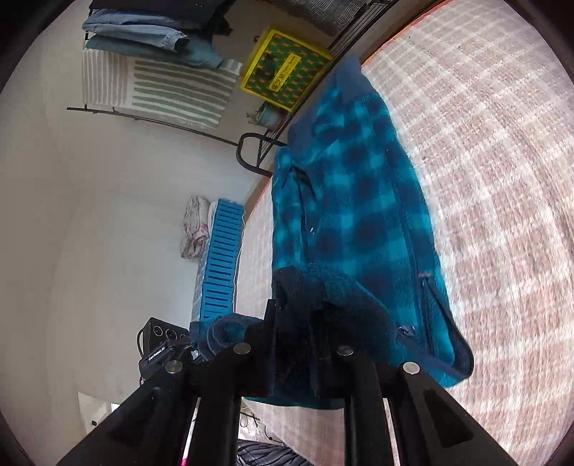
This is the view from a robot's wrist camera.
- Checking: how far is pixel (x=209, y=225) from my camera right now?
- About 2.08 m.
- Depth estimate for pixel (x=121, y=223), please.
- About 2.19 m.
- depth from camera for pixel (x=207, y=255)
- About 1.98 m.
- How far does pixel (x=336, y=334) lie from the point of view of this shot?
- About 0.09 m.
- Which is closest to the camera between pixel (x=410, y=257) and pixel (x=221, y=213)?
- Pixel (x=410, y=257).
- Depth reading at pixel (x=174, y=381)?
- About 0.06 m.
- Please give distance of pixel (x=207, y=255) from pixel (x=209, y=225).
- About 0.31 m.
